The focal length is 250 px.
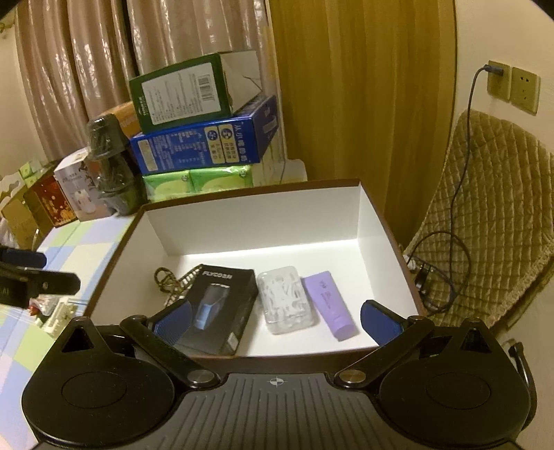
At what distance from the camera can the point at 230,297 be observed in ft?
1.018

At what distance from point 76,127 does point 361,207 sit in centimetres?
185.6

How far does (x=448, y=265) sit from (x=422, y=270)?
78 mm

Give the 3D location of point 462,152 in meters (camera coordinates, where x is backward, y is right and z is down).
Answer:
(-0.490, 0.460, -0.215)

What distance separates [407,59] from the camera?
47.6 cm

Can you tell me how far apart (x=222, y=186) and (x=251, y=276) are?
22.4 cm

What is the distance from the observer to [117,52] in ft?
3.307

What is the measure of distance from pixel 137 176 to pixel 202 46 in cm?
106.1

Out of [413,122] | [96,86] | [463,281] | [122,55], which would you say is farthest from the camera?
[96,86]

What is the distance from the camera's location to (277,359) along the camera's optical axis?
0.177 metres

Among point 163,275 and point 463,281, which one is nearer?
point 163,275

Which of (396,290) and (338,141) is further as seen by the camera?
(338,141)

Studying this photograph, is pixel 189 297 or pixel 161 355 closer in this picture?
pixel 161 355

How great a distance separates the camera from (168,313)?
101mm

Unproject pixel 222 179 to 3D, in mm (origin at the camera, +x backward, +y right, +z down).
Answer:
(-478, -102, -115)

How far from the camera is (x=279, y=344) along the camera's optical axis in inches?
11.87

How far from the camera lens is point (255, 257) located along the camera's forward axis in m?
0.420

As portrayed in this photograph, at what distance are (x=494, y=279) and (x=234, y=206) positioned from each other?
53.8cm

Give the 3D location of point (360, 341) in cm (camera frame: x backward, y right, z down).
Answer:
(-28.8, 10.4, 12.5)

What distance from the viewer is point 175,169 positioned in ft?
1.624

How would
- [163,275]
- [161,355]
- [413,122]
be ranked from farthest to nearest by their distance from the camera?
1. [413,122]
2. [163,275]
3. [161,355]

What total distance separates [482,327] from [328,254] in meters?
0.334

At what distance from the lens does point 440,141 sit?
2.036 ft
